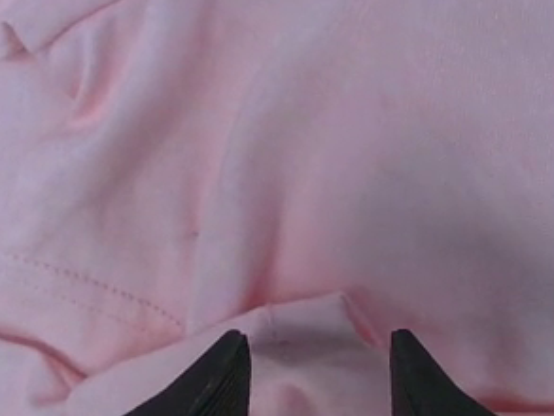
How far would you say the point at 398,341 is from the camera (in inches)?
5.41

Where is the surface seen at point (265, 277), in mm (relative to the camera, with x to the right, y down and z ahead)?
(-2, 16, 170)

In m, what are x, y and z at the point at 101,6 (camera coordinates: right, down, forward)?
(-0.037, -0.042, 0.163)

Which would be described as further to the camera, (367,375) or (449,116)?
(367,375)

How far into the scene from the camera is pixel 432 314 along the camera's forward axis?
6.25 inches

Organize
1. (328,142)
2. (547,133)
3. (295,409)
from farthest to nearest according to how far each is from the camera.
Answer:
(295,409), (328,142), (547,133)

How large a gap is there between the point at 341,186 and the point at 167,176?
0.145ft

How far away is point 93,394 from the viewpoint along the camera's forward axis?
0.188m

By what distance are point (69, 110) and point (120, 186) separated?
0.021 meters

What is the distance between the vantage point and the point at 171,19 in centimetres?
16.0

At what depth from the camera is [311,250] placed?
16.3cm

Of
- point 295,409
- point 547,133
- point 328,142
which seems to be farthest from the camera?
point 295,409

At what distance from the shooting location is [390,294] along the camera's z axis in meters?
0.160

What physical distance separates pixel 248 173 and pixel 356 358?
0.048m

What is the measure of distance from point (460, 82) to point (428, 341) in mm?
61

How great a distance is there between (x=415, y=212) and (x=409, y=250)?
1.0cm

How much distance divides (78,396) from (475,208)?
0.112m

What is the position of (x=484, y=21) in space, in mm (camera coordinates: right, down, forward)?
(35, -31, 126)

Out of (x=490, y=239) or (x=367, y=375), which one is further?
(x=367, y=375)

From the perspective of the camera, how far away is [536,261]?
136 millimetres

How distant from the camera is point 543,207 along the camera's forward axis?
0.420 ft

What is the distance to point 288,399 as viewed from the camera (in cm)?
17.5

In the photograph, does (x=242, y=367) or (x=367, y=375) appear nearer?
(x=242, y=367)
